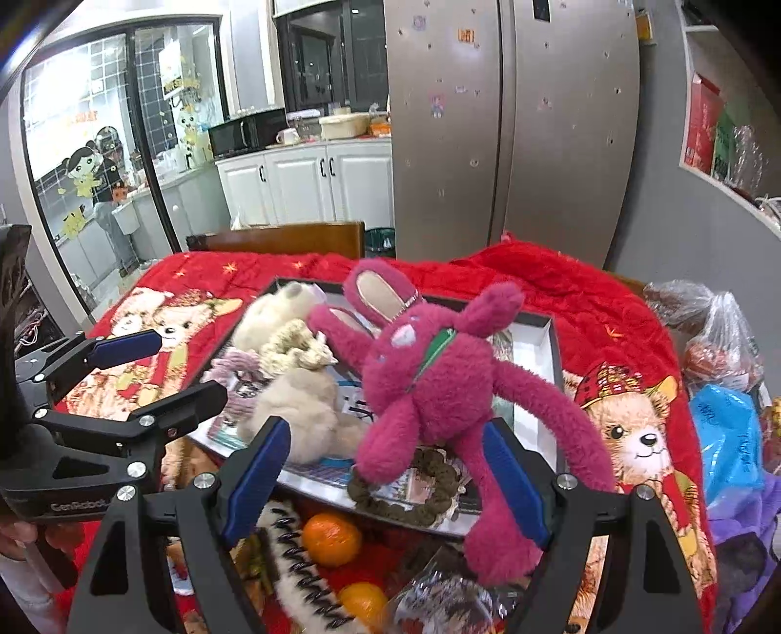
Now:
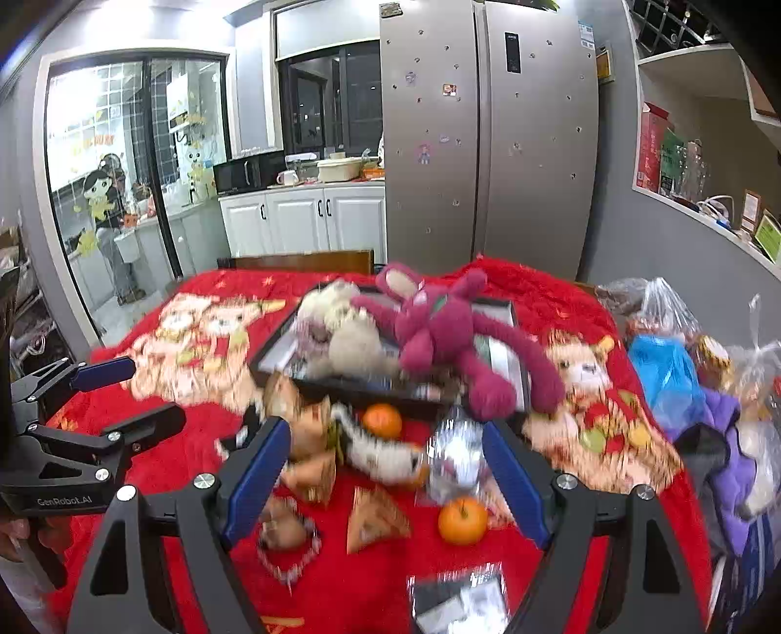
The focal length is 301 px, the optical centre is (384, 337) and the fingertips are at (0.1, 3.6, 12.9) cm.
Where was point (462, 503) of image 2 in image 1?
out of view
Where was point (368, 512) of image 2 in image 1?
out of view
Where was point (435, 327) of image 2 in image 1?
[425, 394]
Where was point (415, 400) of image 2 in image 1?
[382, 517]
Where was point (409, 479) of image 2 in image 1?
out of view
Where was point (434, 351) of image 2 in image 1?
[421, 437]
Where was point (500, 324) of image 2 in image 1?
[535, 382]
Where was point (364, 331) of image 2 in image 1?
[316, 381]
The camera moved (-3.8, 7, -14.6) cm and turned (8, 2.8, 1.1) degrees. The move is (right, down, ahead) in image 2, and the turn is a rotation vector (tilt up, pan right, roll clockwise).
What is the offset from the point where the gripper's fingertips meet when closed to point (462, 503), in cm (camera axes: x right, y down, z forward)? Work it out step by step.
Match in image 1: out of view, so can't triangulate
Depth ~ 20.3 cm
Right of the camera ~ 6.1 cm
Down from the camera ~ 13.0 cm
From the fingertips = (right, down, depth) - fingertips = (6.1, 13.0, 20.3) - (0.1, 3.6, 12.9) = (6.0, 9.4, 7.4) cm
Would the fingertips close on that exact spot? no
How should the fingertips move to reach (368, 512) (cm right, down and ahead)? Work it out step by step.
Match in image 1: out of view, so can't triangulate
Depth ~ 19.4 cm
Right of the camera ~ -1.2 cm
Down from the camera ~ 12.9 cm
From the fingertips = (right, down, depth) - fingertips = (-1.2, 12.9, 19.4) - (0.1, 3.6, 12.9) = (-1.3, 9.3, 6.5) cm
Would the fingertips close on that exact spot? no
